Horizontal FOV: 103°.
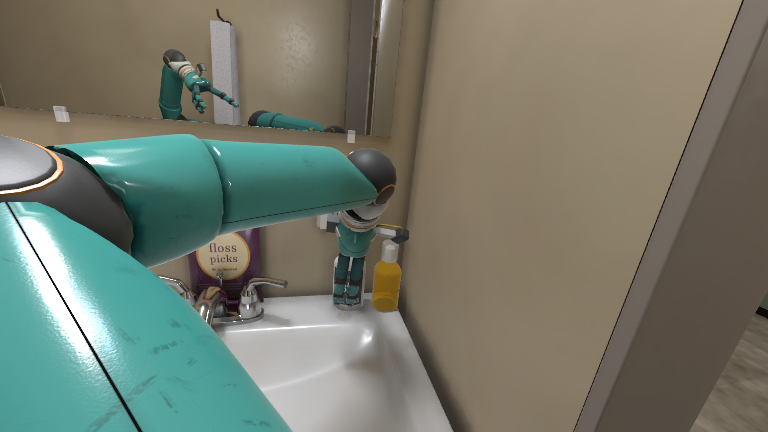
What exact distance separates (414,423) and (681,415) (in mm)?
299

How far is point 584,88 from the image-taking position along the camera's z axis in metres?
0.26

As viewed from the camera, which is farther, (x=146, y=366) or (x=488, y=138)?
(x=488, y=138)

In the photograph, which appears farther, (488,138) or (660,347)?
(488,138)

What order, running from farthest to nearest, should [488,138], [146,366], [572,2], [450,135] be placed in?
[450,135], [488,138], [572,2], [146,366]

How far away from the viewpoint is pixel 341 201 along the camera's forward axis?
30.8cm

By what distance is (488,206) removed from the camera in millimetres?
392

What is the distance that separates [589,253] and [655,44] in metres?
0.15

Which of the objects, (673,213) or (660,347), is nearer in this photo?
(673,213)

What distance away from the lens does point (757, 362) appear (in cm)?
202.3

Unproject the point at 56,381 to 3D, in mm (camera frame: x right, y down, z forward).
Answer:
(-82, 42, 77)

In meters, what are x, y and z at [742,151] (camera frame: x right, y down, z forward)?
(0.211, -0.038, 0.181)

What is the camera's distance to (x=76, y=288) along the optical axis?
0.10m

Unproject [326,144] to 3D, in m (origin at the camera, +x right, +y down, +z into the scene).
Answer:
(-0.113, -0.141, 0.606)

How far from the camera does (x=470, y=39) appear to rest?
17.35 inches

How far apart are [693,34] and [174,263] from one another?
0.77m

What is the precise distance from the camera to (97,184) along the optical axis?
0.471 ft

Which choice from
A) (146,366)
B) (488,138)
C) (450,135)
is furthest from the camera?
(450,135)

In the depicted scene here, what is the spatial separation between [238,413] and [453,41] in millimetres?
546

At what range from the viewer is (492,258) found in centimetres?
38.2

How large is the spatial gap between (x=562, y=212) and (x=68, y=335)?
318 mm

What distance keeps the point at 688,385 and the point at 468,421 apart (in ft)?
0.88

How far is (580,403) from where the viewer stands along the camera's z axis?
258 millimetres
